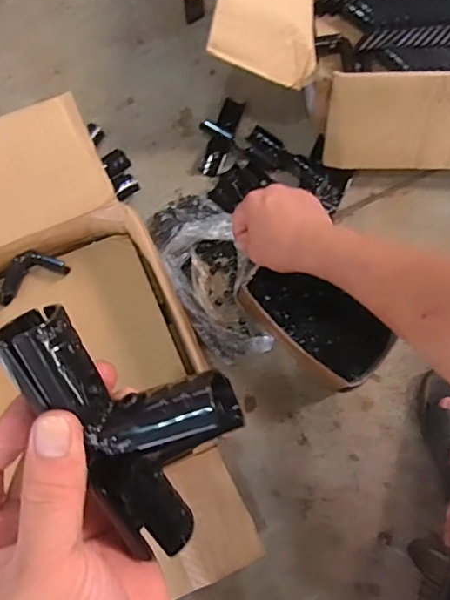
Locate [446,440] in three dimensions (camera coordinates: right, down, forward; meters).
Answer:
(0.289, 0.183, 0.688)

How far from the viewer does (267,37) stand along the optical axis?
2.224 ft

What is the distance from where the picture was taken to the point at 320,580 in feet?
2.247

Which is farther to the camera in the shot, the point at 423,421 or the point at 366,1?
the point at 366,1

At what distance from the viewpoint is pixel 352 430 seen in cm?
72.8

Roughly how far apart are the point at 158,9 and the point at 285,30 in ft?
0.951

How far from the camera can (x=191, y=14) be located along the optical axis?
86.3 cm

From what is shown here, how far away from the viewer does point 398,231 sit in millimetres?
802

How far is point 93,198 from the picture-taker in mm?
646

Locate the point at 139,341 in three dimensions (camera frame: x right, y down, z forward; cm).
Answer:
(-11.1, 5.5, 68.9)

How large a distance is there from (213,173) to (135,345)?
0.292 m

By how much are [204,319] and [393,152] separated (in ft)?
1.181

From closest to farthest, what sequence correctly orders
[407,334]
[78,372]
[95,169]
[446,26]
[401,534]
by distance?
[78,372] < [407,334] < [95,169] < [401,534] < [446,26]

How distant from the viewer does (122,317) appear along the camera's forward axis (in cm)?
70.0

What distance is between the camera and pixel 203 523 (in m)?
0.571

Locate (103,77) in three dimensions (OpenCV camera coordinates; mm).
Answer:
(-193, -352, 837)

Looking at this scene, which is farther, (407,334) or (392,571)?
(392,571)

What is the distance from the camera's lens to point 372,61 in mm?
767

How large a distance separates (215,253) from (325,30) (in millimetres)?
382

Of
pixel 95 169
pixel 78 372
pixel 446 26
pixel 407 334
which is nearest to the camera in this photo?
pixel 78 372

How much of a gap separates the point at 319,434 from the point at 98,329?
0.333m

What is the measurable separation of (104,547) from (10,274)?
0.512 metres

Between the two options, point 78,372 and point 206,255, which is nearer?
point 78,372
